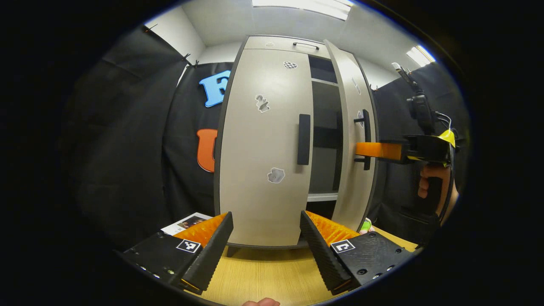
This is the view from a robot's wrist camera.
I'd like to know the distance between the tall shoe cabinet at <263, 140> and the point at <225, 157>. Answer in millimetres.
My estimate is 107 millimetres.
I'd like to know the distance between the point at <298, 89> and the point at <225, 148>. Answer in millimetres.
My estimate is 276 millimetres.
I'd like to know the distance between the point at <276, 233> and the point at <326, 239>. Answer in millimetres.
My estimate is 317 millimetres.
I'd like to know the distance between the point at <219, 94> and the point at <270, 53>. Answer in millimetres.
My estimate is 532 millimetres.
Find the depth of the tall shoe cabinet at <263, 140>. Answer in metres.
It's about 0.337 metres away.
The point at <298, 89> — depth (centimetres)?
34.3 centimetres or so.
